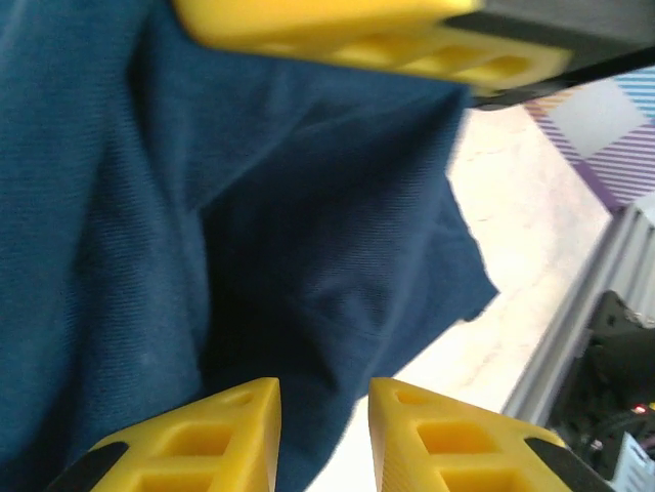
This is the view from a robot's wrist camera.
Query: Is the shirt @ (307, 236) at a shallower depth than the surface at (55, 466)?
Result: no
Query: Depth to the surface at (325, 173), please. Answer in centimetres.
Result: 9.3cm from the camera.
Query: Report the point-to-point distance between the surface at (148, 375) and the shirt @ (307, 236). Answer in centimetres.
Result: 4.9cm or so.
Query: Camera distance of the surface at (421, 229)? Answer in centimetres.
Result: That's 9.0cm.
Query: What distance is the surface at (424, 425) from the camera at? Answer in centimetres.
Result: 6.9cm from the camera.
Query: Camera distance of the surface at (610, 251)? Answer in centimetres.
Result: 48.7cm, roughly.
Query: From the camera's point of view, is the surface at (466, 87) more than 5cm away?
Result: yes
